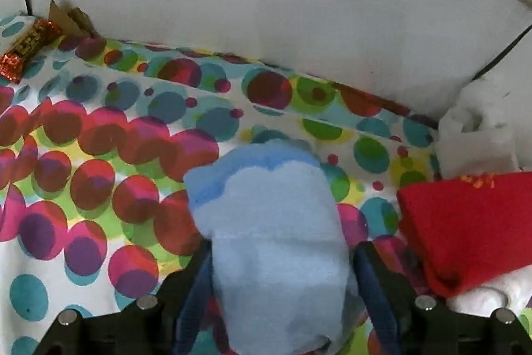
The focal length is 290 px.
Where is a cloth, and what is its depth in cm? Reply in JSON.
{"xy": [283, 281], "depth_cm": 9.9}
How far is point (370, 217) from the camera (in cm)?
14.9
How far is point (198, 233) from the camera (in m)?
0.130
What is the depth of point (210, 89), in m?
0.170
